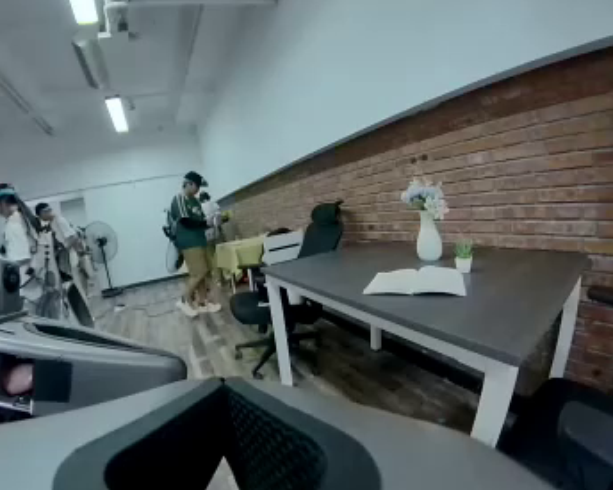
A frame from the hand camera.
Q: Would you say the spot at pixel (330, 261) or the spot at pixel (207, 45) is farther from the camera?
A: The spot at pixel (207, 45) lies farther out.
Q: Would you say the spot at pixel (129, 68) or the spot at pixel (367, 24) is farther from the camera?
A: The spot at pixel (129, 68) lies farther out.
Q: Would you say the spot at pixel (360, 182) or the spot at pixel (396, 159) is farther from the camera?
A: The spot at pixel (360, 182) lies farther out.
Q: what depth is the spot at pixel (380, 348) at
A: About 6.2 feet.
Q: What distance is there between the spot at pixel (367, 24) and the spot at pixel (360, 182)?
A: Somewhere around 3.1 feet.
Q: Any idea how far the spot at pixel (396, 159) is from the spot at pixel (129, 68)?
A: Straight line: 11.1 feet.
